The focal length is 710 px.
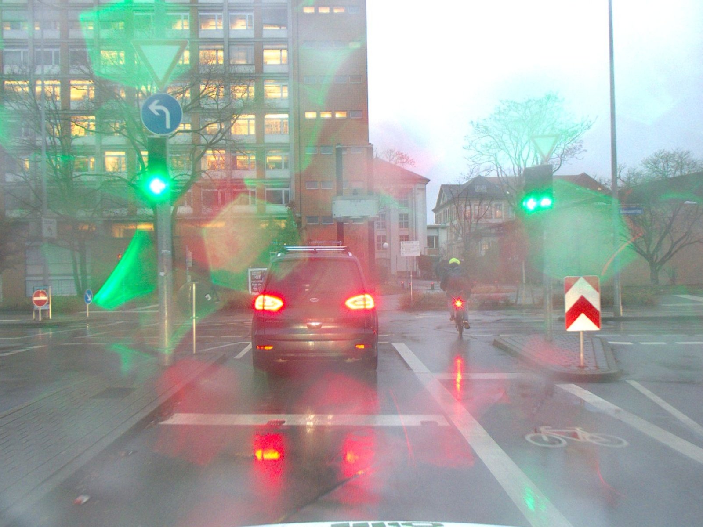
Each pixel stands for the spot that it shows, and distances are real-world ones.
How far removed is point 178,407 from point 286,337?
2.17 metres

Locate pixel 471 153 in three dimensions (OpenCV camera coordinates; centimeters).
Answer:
(229, -201, 1359)

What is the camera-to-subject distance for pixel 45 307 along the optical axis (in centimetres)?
2611

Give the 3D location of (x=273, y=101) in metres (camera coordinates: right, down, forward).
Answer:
(-1.17, -2.33, 10.68)

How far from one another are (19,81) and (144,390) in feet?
15.4

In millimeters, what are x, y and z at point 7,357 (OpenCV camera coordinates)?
(-12357, 3233, 25511)

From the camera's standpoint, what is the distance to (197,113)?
10.4 meters

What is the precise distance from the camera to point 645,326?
32.8ft

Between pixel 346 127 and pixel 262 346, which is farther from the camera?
pixel 346 127

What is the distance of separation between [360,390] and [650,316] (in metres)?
4.23

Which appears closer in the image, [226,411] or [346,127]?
[226,411]

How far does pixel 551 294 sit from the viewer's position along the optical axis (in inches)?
407

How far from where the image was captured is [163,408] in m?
7.41

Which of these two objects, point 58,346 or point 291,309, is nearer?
point 291,309

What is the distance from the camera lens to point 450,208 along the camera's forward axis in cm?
1387

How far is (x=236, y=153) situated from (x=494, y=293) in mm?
4323

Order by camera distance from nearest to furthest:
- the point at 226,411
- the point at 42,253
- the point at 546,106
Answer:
the point at 226,411 → the point at 546,106 → the point at 42,253

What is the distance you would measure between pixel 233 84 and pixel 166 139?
1.27m

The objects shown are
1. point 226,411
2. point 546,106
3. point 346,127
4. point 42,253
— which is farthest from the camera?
point 346,127

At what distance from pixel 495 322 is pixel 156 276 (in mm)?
55180

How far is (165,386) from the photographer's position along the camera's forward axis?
8.38 m

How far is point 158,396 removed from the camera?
790cm

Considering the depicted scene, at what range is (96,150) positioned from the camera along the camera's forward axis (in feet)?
33.1
